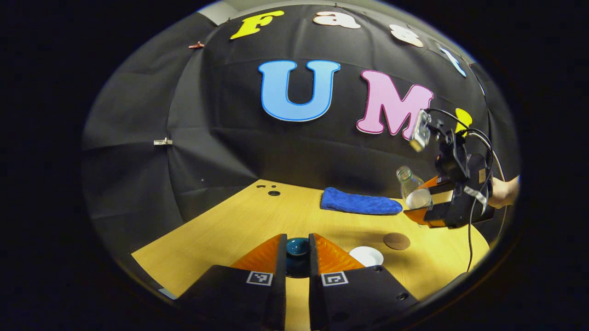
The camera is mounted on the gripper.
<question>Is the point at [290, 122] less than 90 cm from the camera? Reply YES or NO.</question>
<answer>YES</answer>
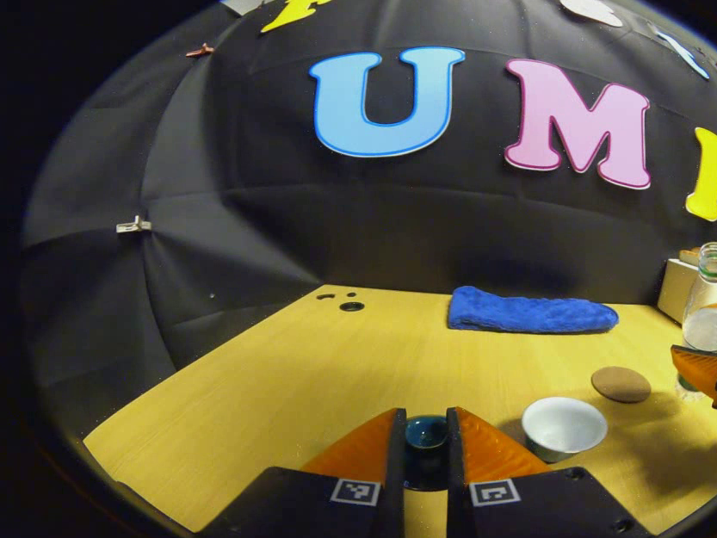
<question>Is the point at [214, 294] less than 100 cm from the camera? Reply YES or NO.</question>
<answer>YES</answer>
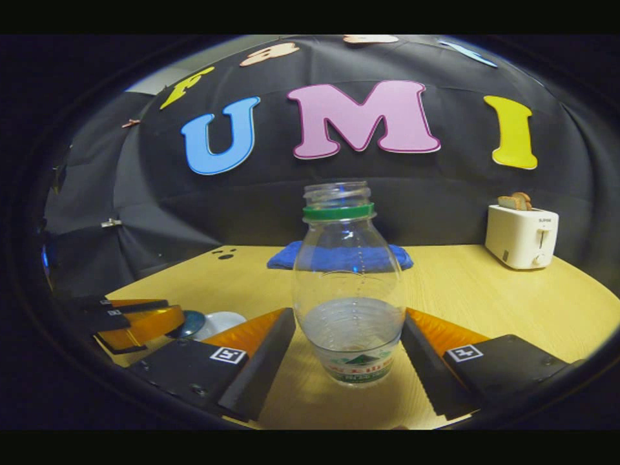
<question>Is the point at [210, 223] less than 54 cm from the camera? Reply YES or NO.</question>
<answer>NO</answer>
